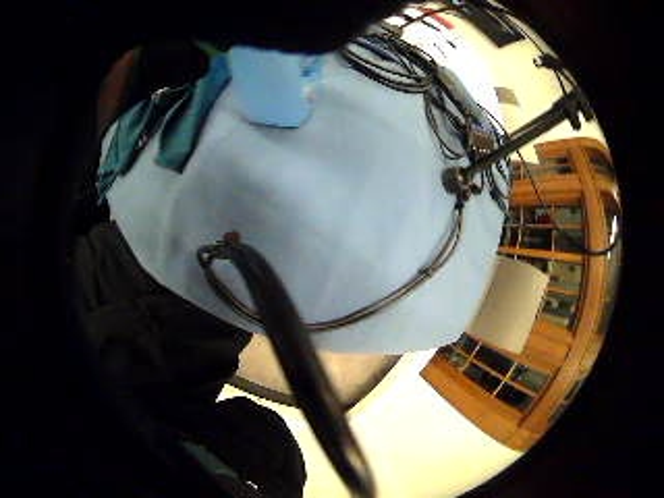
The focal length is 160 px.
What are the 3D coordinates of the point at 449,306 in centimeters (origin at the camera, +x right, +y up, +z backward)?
(17.0, -10.1, -19.3)

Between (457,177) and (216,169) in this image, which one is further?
(457,177)

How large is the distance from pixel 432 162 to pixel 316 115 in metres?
0.143

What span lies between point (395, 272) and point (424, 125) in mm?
188

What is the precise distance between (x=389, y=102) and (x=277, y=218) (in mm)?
185

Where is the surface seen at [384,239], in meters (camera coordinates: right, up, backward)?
(0.047, 0.000, -0.149)

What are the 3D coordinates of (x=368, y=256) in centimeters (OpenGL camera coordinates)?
(3.0, -1.6, -14.7)

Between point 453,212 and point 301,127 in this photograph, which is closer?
point 301,127

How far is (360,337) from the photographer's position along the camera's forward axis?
157 mm

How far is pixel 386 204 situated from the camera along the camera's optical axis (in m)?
0.147

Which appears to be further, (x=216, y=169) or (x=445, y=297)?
(x=445, y=297)

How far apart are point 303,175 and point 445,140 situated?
0.202 m

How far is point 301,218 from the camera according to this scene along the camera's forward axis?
0.132m

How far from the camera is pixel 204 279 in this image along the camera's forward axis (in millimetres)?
115

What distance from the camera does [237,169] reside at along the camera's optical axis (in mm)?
116

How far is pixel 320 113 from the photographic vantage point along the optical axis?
12.7cm

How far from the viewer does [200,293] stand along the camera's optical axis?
114 mm

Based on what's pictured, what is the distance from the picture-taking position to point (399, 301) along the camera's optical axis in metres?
0.166

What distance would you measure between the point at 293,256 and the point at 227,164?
10.3cm

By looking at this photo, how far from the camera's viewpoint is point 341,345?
15.2 cm

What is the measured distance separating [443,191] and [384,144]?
9.3 cm
